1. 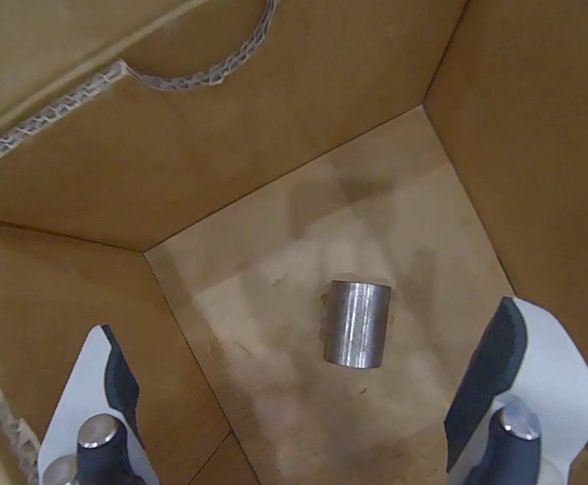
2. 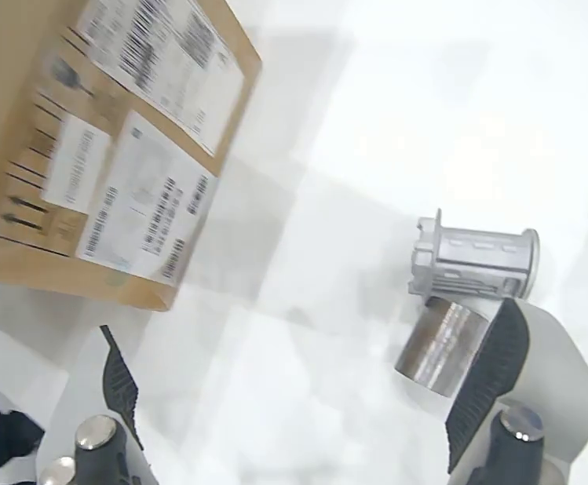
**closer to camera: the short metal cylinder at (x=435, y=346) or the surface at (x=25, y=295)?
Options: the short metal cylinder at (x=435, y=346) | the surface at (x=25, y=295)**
the short metal cylinder at (x=435, y=346)

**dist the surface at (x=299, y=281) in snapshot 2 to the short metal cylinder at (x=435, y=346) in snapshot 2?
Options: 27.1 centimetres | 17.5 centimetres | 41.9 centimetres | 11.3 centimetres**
11.3 centimetres

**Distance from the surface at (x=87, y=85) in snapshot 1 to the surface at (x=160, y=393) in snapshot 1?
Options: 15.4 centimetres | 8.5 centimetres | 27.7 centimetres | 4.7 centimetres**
15.4 centimetres

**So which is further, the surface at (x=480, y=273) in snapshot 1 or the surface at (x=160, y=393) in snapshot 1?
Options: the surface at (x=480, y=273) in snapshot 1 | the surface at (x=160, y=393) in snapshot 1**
the surface at (x=480, y=273) in snapshot 1

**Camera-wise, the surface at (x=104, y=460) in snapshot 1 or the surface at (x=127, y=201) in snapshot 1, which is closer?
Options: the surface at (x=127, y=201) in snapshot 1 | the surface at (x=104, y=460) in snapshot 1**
the surface at (x=104, y=460) in snapshot 1

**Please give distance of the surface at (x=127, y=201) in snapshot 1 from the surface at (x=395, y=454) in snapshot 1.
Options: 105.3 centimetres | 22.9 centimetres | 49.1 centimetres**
22.9 centimetres

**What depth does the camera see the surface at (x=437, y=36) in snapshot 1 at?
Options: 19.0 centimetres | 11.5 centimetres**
19.0 centimetres

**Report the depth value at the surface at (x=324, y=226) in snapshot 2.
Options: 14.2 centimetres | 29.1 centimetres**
29.1 centimetres

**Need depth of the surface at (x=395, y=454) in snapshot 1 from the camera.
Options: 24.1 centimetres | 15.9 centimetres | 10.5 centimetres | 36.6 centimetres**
24.1 centimetres

